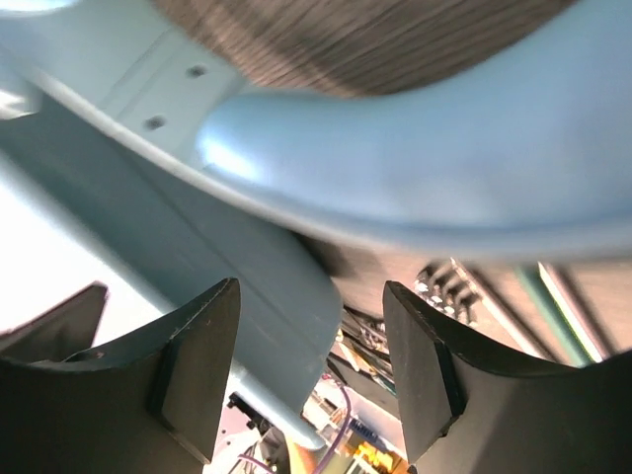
> The spot at pixel x=63, y=127 or the spot at pixel x=146, y=105: which one is farther away from the camera?
The spot at pixel x=63, y=127.
> Is the camera closer to the spot at pixel x=97, y=380 than to the spot at pixel x=323, y=120?
Yes.
> The spot at pixel x=251, y=289 is how far from the camera in metres?
0.198 m.
> does the spot at pixel x=443, y=76 sit closer to the lens than the spot at pixel x=116, y=238 does
Yes.
